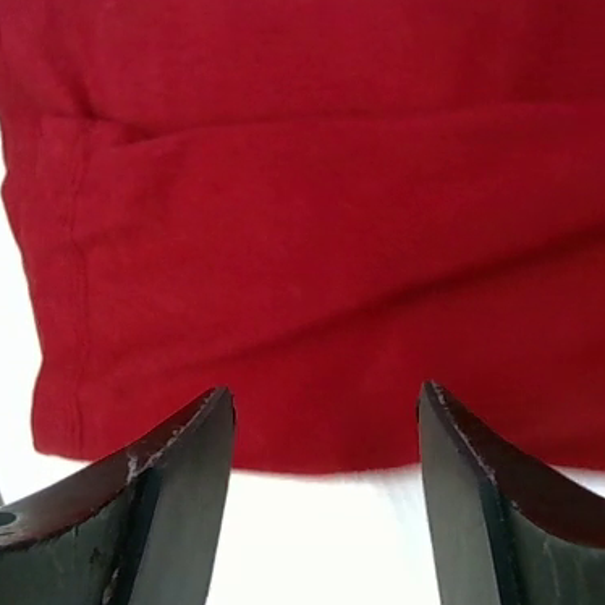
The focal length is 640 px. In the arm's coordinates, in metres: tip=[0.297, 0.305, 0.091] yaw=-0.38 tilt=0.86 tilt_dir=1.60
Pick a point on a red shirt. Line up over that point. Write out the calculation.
Red shirt: pixel (474, 167)
Where the gripper would land: (413, 356)
Offset right in the image ≈ 0.021 m
Offset up in the image ≈ 0.058 m
Image right, in the arm's axes = (cos(yaw), sin(yaw)) = (cos(-0.38), sin(-0.38)) = (0.929, -0.371)
Image up, in the arm's axes = (-sin(yaw), cos(yaw)) = (0.371, 0.929)
Move = offset right × image right + offset up × image up = 0.021 × (0.929, -0.371) + 0.058 × (0.371, 0.929) = (0.041, 0.046) m
New position = tip + move = (0.297, 0.305) + (0.041, 0.046) = (0.338, 0.351) m
Distance to move = √(0.041² + 0.046²) = 0.062 m
Lined up before the move (within 0.02 m)? 0.062 ≥ 0.02, so no
